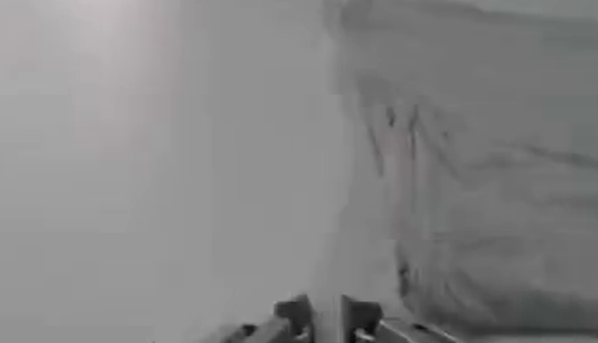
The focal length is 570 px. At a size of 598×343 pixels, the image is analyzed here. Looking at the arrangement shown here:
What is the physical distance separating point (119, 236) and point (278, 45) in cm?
21.1

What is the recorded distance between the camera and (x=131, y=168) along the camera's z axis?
0.298 metres

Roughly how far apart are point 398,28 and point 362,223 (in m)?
0.232

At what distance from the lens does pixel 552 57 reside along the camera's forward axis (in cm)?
45.5

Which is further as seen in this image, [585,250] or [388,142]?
[388,142]

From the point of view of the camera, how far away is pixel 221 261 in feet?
0.846

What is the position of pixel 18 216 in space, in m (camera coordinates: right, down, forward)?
(-0.131, 0.021, 0.263)

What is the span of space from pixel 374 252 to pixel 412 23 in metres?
0.263

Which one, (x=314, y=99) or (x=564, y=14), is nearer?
(x=314, y=99)

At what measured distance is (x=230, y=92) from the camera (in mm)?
363

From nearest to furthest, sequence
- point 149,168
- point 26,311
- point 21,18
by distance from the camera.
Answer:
point 26,311 < point 149,168 < point 21,18

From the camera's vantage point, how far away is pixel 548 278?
264mm

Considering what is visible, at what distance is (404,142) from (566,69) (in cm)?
18.7

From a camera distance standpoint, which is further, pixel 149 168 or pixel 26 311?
pixel 149 168

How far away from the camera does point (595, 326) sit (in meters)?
0.253

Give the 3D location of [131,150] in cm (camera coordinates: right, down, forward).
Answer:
(-9.1, -1.1, 30.9)

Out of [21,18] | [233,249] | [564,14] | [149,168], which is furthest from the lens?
[564,14]

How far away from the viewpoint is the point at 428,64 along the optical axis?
0.422 m

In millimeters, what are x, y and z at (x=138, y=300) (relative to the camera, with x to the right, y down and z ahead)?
(-67, 54, 237)

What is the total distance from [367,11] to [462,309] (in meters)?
0.303

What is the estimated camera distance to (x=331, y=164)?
0.320 metres

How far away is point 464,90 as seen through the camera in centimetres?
39.7

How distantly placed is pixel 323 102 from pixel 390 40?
111 mm
